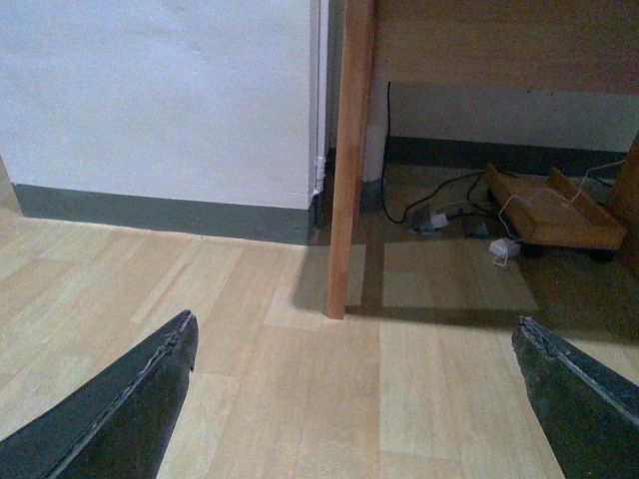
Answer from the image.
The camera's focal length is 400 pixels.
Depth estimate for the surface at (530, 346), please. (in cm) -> 9.2
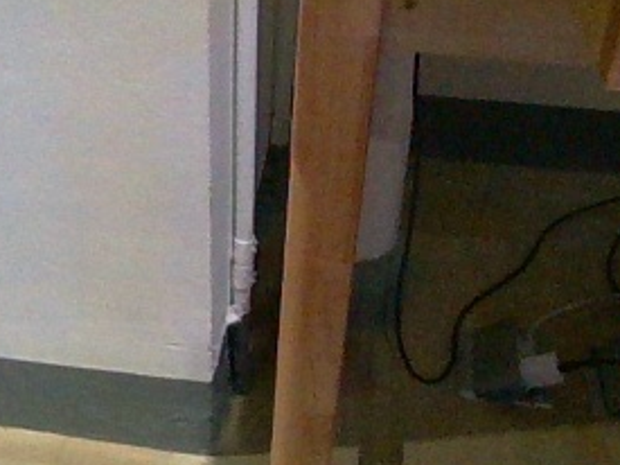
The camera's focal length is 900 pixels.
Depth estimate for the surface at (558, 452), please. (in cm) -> 106.4
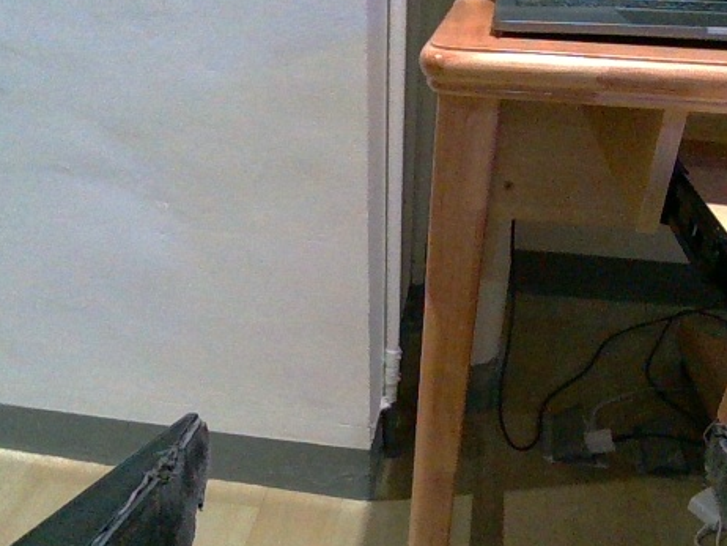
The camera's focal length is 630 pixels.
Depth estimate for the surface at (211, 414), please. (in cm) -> 98.9
